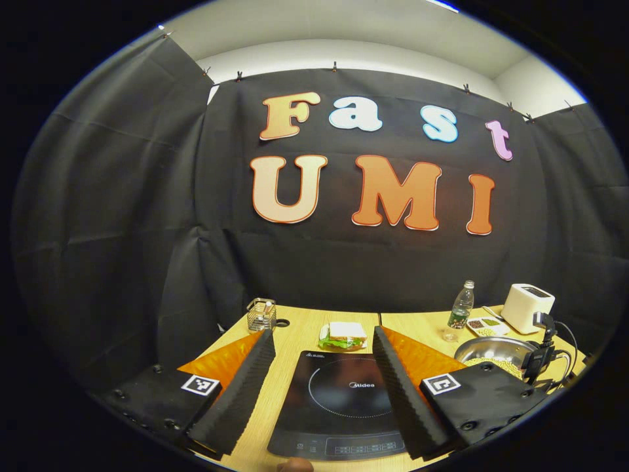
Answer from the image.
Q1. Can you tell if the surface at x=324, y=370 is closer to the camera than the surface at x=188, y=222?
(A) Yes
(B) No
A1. A

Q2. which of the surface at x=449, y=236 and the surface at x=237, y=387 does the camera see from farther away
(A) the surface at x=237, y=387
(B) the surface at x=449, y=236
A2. B

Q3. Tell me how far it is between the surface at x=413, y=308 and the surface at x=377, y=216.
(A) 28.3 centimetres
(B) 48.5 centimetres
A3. B

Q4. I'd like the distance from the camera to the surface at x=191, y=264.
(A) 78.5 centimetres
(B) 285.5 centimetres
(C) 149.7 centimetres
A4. A

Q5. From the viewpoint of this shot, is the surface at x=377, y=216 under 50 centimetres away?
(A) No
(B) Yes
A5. A

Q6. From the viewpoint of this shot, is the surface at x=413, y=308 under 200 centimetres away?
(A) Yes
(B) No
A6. A

